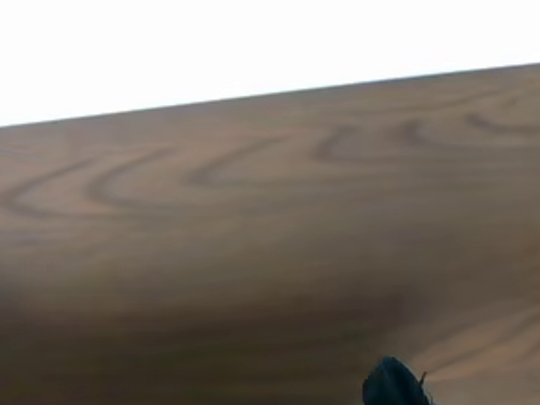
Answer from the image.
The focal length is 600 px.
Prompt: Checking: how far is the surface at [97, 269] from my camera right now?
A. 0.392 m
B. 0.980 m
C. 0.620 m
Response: C

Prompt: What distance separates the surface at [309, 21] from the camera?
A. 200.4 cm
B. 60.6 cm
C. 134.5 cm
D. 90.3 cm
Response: B

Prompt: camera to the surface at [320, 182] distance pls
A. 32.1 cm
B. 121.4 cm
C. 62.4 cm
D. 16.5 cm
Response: C

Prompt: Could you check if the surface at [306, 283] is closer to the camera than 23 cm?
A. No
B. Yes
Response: A

